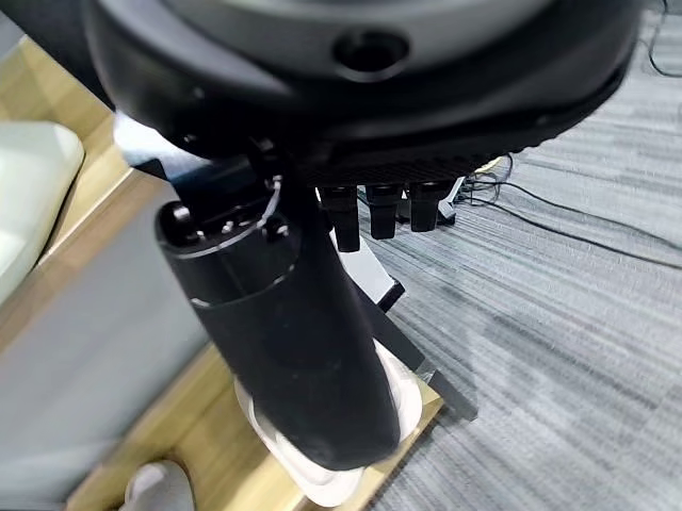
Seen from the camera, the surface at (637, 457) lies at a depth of 18.9 in.
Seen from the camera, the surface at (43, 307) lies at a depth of 6.2 in.
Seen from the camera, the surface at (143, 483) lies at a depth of 18.3 in.
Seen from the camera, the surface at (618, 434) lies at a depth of 19.9 in.
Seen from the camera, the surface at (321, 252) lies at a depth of 2.5 in.
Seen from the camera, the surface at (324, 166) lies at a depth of 2.3 in.
